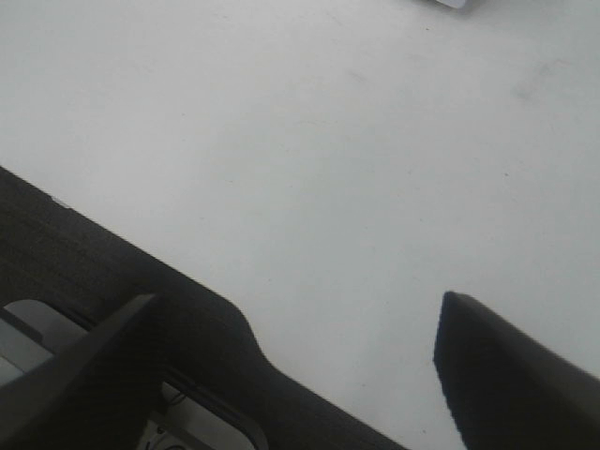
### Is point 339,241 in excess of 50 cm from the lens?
No.

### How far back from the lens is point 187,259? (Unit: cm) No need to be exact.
38 cm.

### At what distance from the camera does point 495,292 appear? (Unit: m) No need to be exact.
0.36 m.

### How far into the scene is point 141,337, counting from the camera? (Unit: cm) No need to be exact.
10 cm.

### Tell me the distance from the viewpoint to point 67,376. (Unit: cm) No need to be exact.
8 cm.

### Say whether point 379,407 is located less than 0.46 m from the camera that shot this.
Yes.

